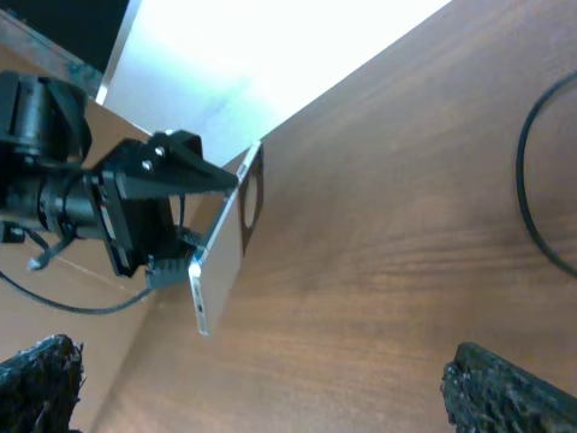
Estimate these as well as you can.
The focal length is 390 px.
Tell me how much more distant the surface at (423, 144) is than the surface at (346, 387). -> About 84 millimetres.
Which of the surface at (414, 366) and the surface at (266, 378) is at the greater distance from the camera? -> The surface at (266, 378).
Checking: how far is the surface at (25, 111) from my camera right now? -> About 293 millimetres.
